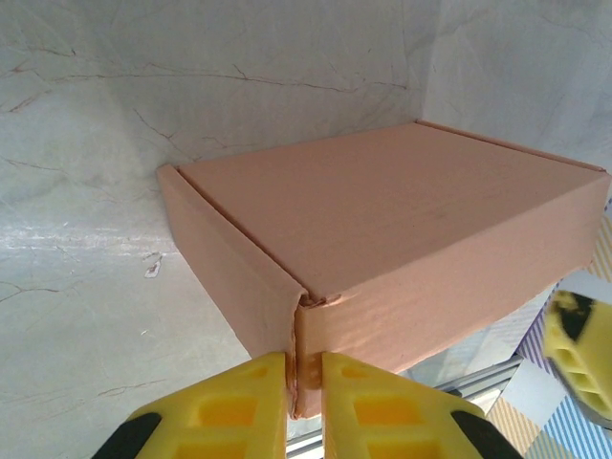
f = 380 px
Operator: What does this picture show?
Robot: A brown cardboard box sits on a pale, veined marble-look surface in front of yellow gripper fingers, with a patterned, multicolored area at the lower right.
Operator: What is the distance between the point at 323,286 and the box located at 382,220, measured point to point? Round it.
Robot: about 4 centimetres
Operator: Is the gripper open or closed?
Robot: The gripper at the bottom edge looks closed or nearly closed.
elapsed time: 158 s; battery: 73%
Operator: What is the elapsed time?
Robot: 158 s
Operator: Please report the distance between the lens and the point at 43,87. Round it.
Robot: about 12 centimetres
Operator: Could you check which is nearer to the camera, the point at 323,286 or the point at 99,174?
Robot: the point at 323,286
Operator: So how far away from us is the box located at 382,220 in this picture? Round it.
Robot: about 11 centimetres
